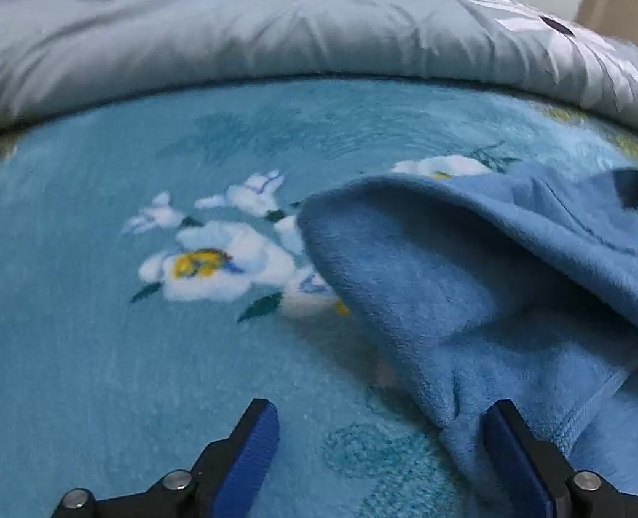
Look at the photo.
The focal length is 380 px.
Give the depth of the teal blanket at (64,364) relative to the camera. -> 12.7 centimeters
Does the surface at (513,219) or the surface at (629,189) sit farther from the camera? -> The surface at (629,189)
If you measured from the camera, would the surface at (546,399) or the surface at (360,366) be closer? -> The surface at (546,399)
What distance is the surface at (121,458) from the camera at? -> 10.3 centimeters
For this image, determine the depth of the surface at (603,362). -> 10.4 centimeters
